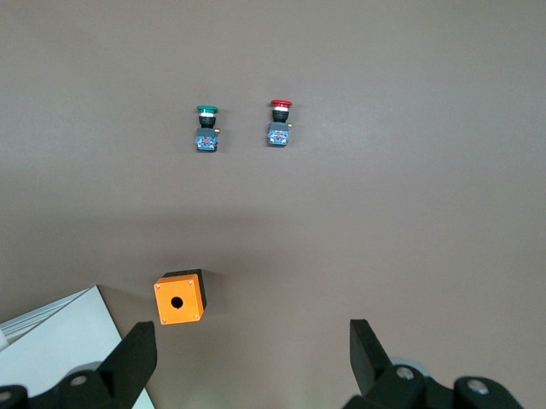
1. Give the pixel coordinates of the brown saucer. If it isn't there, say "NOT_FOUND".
NOT_FOUND
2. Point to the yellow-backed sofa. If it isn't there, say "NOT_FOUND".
NOT_FOUND
